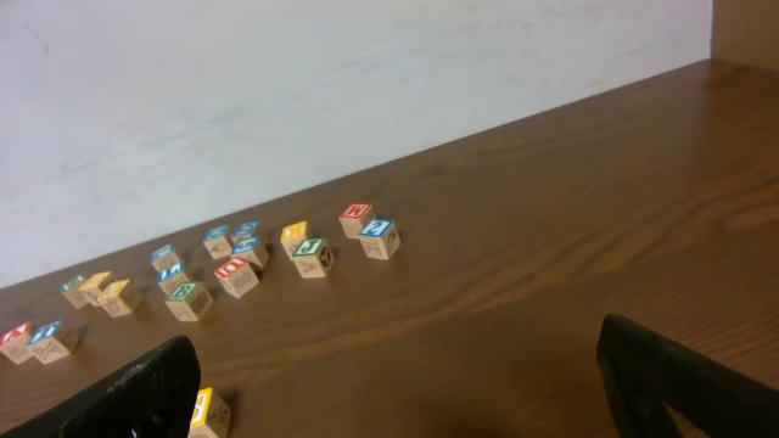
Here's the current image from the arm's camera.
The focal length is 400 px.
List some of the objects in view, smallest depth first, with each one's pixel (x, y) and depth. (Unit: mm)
- wooden alphabet block: [380, 239]; 395 mm
- wooden alphabet block: [313, 258]; 405 mm
- wooden alphabet block: [190, 301]; 410 mm
- wooden alphabet block: [55, 341]; 422 mm
- wooden alphabet block: [237, 278]; 424 mm
- wooden alphabet block: [353, 219]; 443 mm
- wooden alphabet block: [293, 235]; 451 mm
- wooden alphabet block: [171, 278]; 452 mm
- wooden alphabet block: [253, 251]; 452 mm
- wooden alphabet block: [119, 298]; 458 mm
- wooden alphabet block: [93, 287]; 490 mm
- wooden alphabet block: [245, 231]; 492 mm
- wooden alphabet block: [69, 290]; 505 mm
- wooden alphabet block: [164, 257]; 505 mm
- wooden alphabet block: [217, 243]; 507 mm

